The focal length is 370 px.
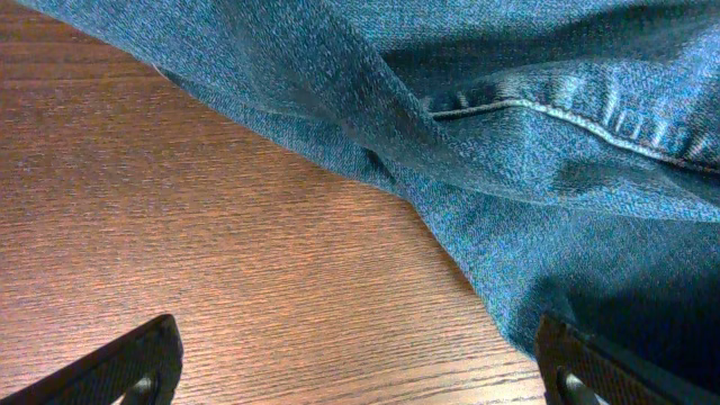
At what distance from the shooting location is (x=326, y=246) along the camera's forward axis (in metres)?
0.155

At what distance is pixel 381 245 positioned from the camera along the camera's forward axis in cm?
15.7

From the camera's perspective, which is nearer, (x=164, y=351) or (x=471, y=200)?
(x=164, y=351)

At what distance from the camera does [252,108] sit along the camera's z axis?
0.447ft

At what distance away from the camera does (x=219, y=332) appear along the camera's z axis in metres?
0.154

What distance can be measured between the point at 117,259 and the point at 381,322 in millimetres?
113

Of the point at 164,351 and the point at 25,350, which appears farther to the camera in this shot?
the point at 25,350

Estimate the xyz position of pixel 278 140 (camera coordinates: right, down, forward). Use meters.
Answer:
(-0.032, -0.025, 0.142)

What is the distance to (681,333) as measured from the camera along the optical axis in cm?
16.0

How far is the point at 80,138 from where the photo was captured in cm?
14.4

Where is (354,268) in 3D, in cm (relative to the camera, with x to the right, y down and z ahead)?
(-0.3, 2.8, 15.7)

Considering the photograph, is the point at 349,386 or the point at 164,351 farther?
the point at 349,386

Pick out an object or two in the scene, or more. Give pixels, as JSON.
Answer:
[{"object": "denim", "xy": [540, 134]}]

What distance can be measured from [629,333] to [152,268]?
0.680ft

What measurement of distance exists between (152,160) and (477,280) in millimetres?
141

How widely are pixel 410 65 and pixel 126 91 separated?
0.371ft

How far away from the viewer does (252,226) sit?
0.498ft

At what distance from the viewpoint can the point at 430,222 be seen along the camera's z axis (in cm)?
14.4
